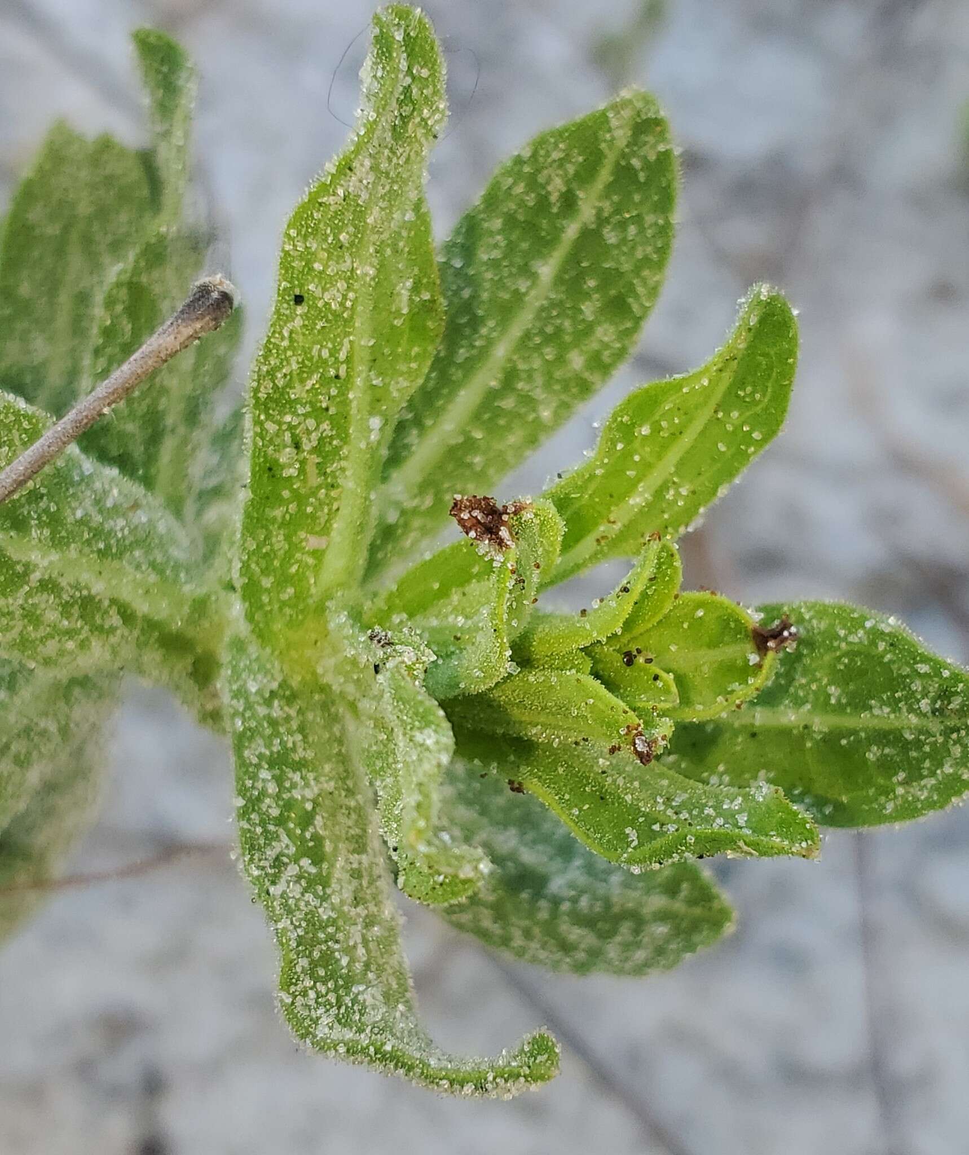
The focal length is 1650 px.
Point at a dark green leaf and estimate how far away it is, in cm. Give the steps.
Position in the image: (335, 889)
Edges: (228, 647), (439, 1090)
Size in the image = √((439 − 228)² + (1090 − 647)²) = 491 px
Real size ≈ 2.8 cm
Distance = focal length × real size / size in the image = 1650 × 2.8 / 491 = 9.4 cm
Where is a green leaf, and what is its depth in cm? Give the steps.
Position in the image: (534, 309)
Edges: (378, 573), (651, 98)
Size in the image = √((651 − 378)² + (573 − 98)²) = 548 px
Real size ≈ 3.5 cm
Distance = focal length × real size / size in the image = 1650 × 3.5 / 548 = 10.5 cm
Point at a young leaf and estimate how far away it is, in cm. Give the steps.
Position in the image: (343, 339)
Edges: (274, 643), (413, 10)
Size in the image = √((413 − 274)² + (643 − 10)²) = 648 px
Real size ≈ 3.6 cm
Distance = focal length × real size / size in the image = 1650 × 3.6 / 648 = 9.2 cm
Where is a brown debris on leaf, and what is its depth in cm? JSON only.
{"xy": [487, 520], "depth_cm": 8.3}
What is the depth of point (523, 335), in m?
0.11
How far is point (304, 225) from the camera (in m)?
0.09
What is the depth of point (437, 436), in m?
0.11
